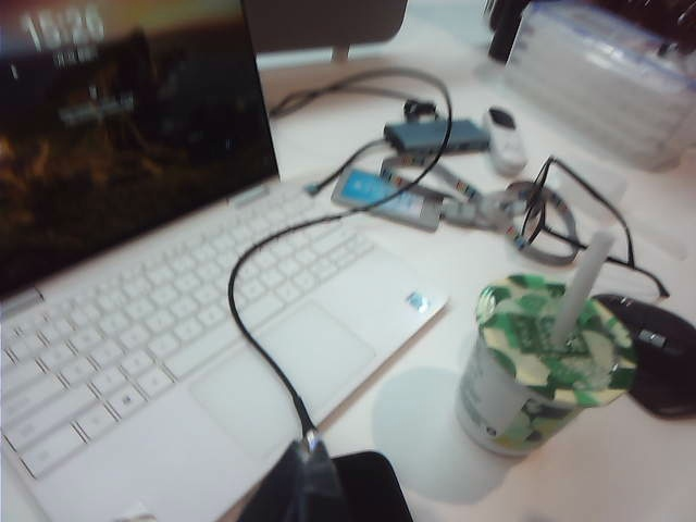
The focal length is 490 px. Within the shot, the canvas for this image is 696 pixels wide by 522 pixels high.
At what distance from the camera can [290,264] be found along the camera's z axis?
1.323ft

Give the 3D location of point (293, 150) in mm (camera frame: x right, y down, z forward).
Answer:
(-70, -122, 537)

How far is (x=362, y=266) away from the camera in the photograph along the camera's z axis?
1.367 ft

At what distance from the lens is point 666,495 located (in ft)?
1.06

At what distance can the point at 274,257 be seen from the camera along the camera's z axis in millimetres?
406

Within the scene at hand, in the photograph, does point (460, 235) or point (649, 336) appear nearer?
point (649, 336)

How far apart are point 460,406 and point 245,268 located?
0.631 feet

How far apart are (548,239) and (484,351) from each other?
26.3cm

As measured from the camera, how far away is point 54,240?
13.73 inches

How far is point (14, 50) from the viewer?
0.30m

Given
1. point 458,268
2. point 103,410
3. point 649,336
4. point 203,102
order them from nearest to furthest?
1. point 103,410
2. point 649,336
3. point 203,102
4. point 458,268

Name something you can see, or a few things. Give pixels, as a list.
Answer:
- cable (264, 353)

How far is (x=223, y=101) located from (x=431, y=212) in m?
0.22

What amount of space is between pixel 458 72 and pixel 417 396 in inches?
23.32

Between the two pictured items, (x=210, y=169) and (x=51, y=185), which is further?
(x=210, y=169)

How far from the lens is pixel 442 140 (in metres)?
0.57

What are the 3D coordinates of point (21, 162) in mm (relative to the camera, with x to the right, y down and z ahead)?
(-218, -65, 322)

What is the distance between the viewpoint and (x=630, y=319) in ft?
1.26
